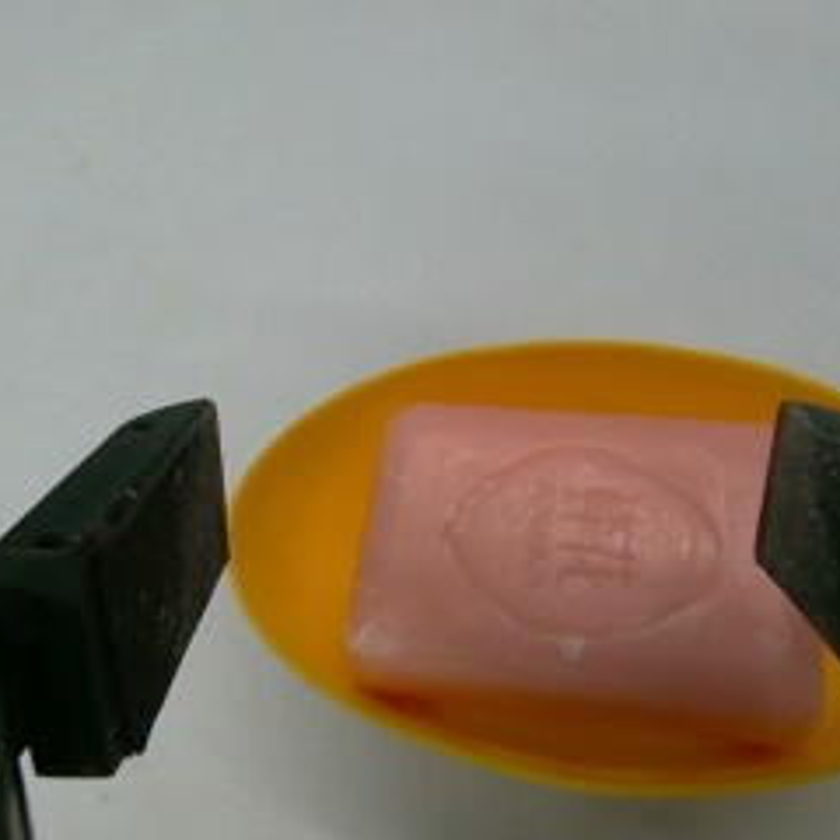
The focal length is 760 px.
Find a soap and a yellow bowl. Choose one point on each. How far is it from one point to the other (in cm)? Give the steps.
Soap: at (561, 586), depth ~ 12.3 cm
Yellow bowl: at (299, 509), depth ~ 14.9 cm
Offset in the image plane ~ 4.8 cm
Depth offset = 14.9 - 12.3 = 2.6 cm
Distance = sqrt(offset in the image plane**2 + depth offset**2) = sqrt(4.8**2 + 2.6**2) = 5.5 cm
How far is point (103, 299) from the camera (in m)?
0.250
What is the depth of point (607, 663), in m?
0.118
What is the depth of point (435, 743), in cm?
11.7
